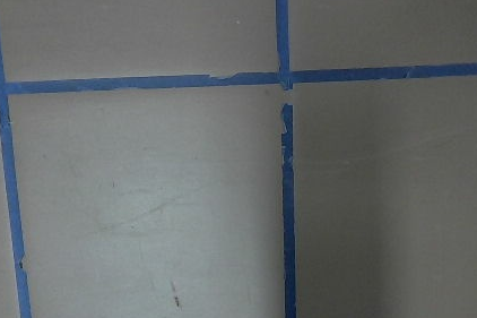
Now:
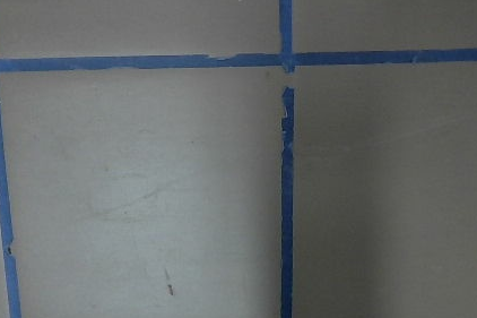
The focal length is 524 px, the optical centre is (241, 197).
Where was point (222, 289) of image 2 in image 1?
[226, 300]
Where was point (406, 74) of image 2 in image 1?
[401, 88]
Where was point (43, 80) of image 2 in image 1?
[52, 102]
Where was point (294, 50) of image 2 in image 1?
[291, 68]
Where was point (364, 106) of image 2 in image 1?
[361, 121]
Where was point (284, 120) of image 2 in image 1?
[283, 135]
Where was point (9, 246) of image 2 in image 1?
[21, 261]
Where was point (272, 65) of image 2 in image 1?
[271, 83]
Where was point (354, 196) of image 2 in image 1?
[354, 207]
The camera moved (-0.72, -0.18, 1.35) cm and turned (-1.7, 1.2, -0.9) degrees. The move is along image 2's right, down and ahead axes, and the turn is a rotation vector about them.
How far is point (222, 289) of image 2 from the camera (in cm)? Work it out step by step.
Match in image 1: (226, 300)
Lens distortion: small
With the camera's turn undone = (226, 300) rotated by (1.7, -1.2, 0.9) degrees = (214, 284)
Shift in x = 214 - 222 = -8 px, too small to triangulate
Depth ~ 46.6 cm
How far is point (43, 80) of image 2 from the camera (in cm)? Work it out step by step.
Match in image 1: (52, 102)
Lens distortion: small
With the camera's turn undone = (52, 102) rotated by (1.7, -1.2, 0.9) degrees = (40, 82)
Shift in x = 40 - 43 = -3 px, too small to triangulate
Depth ~ 42.5 cm
